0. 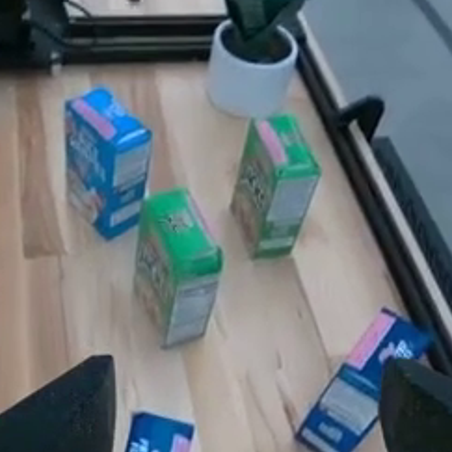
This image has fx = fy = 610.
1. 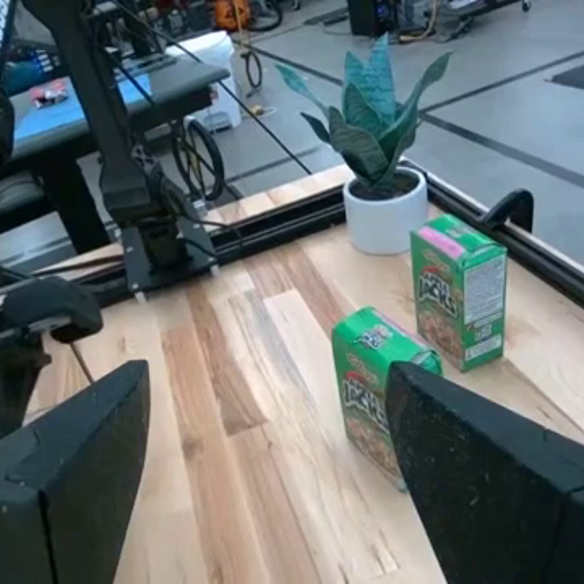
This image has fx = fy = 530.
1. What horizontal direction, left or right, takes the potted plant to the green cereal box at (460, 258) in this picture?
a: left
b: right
b
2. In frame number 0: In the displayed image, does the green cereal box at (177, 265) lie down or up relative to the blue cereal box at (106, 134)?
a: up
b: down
b
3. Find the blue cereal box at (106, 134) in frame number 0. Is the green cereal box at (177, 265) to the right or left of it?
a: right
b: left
a
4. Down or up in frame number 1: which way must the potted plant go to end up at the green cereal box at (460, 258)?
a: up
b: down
b
